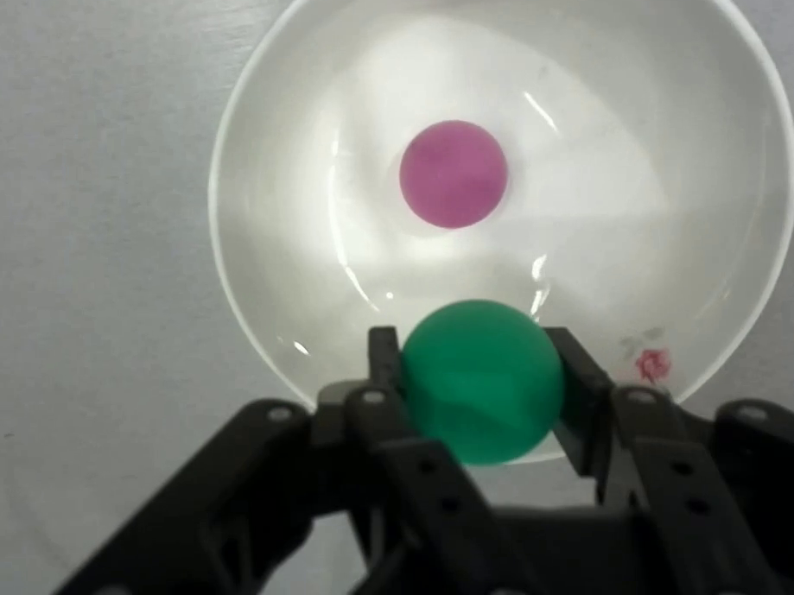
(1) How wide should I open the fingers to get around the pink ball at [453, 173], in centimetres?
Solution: Probably around 3.9 cm.
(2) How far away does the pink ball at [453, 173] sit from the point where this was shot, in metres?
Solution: Estimated at 0.227 m.
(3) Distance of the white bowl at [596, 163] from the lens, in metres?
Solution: I'd say 0.240 m.
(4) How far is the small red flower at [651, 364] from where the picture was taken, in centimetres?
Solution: 22.1 cm, roughly.
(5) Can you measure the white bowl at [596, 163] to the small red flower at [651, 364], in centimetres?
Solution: About 7.7 cm apart.
